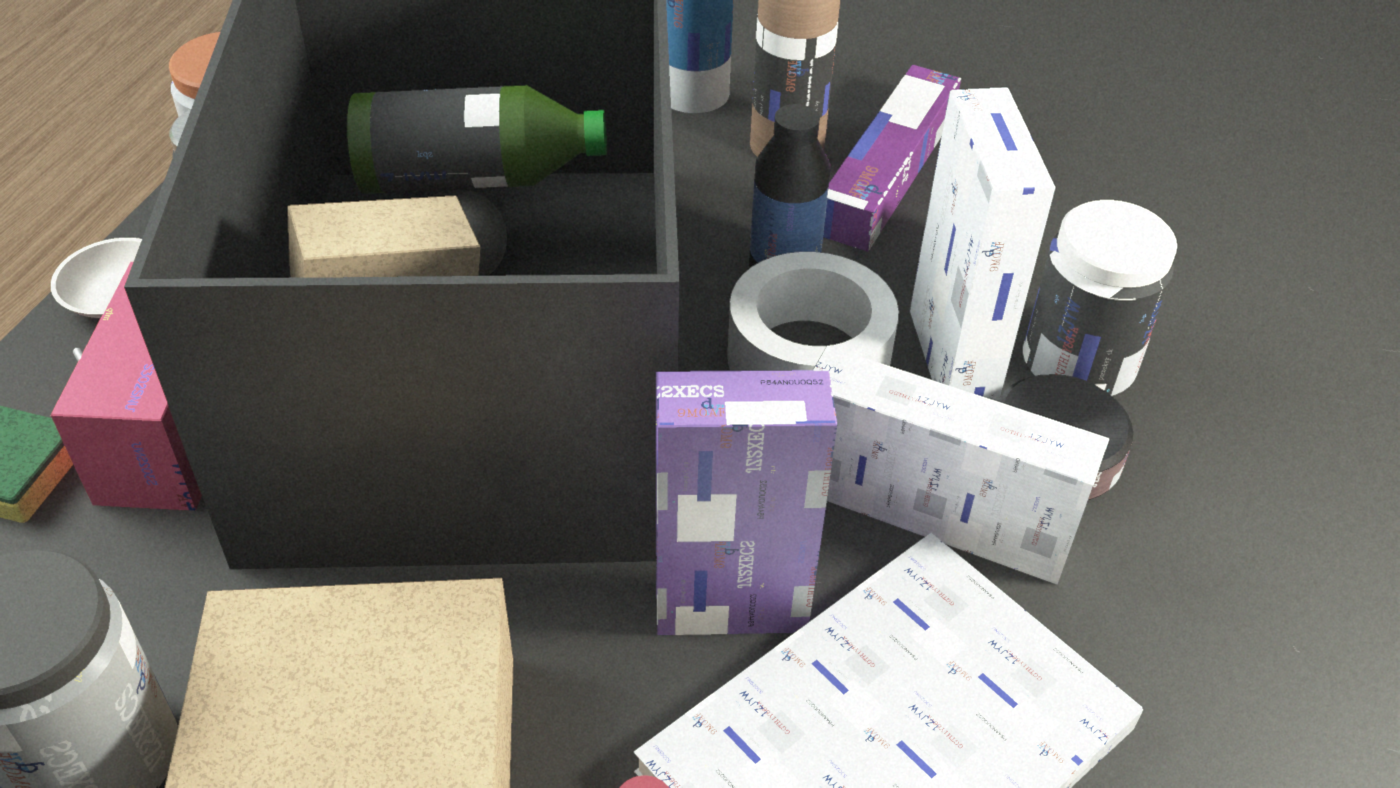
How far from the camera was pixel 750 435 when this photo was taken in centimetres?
65.1

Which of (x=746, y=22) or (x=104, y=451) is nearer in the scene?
(x=104, y=451)

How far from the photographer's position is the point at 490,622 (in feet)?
2.237

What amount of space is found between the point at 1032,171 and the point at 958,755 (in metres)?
0.327

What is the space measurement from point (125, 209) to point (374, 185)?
1.693 m

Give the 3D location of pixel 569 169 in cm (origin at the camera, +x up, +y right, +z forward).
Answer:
(17.5, -10.1, 105.8)

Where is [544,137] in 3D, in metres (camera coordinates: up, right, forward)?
(0.171, -0.104, 0.907)

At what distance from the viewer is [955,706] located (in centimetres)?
71.9

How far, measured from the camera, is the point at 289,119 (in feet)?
3.035

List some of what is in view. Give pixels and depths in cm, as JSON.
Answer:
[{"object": "bottle", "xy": [464, 138], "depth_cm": 89.9}]

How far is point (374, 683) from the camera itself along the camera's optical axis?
656 mm

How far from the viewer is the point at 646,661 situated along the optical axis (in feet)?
2.488

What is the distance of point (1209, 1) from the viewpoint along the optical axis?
4.173 ft

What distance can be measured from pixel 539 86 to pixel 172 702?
19.86 inches

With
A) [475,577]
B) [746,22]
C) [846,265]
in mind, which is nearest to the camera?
[475,577]

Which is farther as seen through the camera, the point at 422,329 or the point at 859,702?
the point at 859,702

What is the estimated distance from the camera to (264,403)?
0.697 meters

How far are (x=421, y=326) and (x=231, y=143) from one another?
0.219 metres
